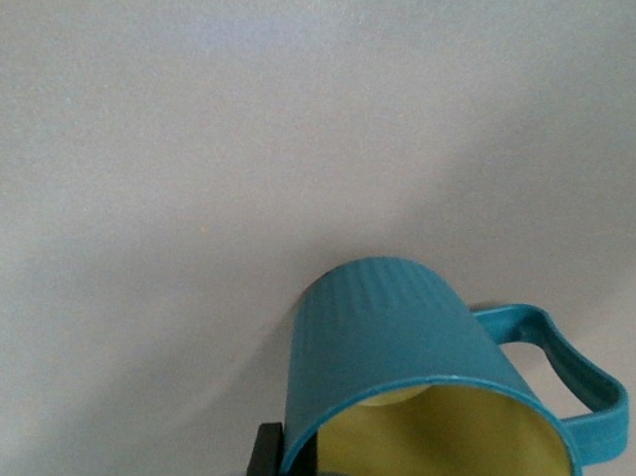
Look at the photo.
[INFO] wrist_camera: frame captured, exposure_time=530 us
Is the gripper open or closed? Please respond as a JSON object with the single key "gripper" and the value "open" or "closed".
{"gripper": "closed"}
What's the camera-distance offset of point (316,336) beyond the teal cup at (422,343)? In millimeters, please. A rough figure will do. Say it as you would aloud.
twenty-eight millimetres
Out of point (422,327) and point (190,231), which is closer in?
point (422,327)
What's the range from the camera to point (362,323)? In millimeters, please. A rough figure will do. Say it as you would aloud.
one hundred fifty-four millimetres
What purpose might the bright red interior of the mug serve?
The interior of the mug is yellow, not bright red.
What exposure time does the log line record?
The log line records an exposure time of 530 us.
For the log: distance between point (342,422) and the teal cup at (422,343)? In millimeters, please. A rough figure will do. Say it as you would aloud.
ninety-two millimetres
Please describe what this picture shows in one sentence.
The picture shows a teal mug with a yellow interior and a handle against a plain grey surface, with dark gripper fingers at its rim.
